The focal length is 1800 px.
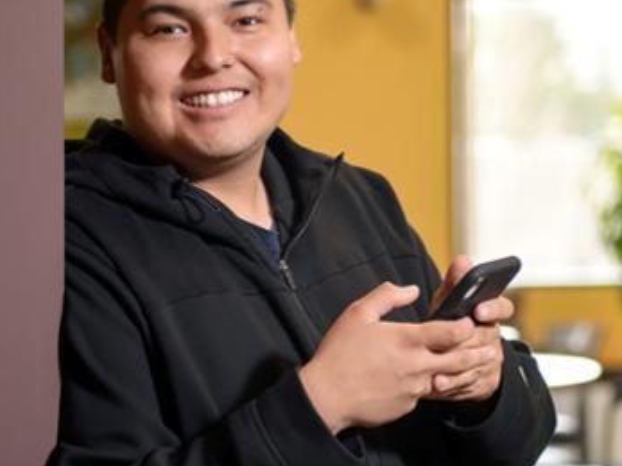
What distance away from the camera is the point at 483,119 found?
35.3 feet

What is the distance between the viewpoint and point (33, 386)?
4.00 ft

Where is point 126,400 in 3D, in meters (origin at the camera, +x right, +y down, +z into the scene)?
(-0.13, 0.11, 1.24)

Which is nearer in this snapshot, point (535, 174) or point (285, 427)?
point (285, 427)

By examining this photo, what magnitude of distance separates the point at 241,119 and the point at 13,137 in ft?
0.62

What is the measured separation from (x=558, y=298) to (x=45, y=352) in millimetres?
9189

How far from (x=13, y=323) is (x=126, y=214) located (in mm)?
147

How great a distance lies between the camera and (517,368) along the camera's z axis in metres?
1.45

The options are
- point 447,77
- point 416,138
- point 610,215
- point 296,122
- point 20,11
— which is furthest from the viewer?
point 610,215

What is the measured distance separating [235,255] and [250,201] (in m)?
0.08

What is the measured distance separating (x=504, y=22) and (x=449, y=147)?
26.6 ft

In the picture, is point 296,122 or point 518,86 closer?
point 296,122

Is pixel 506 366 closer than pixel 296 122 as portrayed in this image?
Yes

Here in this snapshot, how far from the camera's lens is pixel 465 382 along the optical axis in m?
1.34

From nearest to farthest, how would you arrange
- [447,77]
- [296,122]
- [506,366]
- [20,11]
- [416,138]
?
[20,11], [506,366], [296,122], [416,138], [447,77]

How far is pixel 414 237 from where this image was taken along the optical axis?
1537mm

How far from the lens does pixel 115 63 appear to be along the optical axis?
1.35m

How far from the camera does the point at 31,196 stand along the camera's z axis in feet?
3.98

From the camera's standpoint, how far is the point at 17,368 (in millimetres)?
1214

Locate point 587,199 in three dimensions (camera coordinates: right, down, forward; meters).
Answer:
(1.62, -0.19, 10.52)

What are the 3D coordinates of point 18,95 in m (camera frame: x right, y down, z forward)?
(-0.19, -0.09, 1.21)

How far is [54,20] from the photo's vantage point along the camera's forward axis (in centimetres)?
121

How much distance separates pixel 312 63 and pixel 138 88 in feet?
1.70
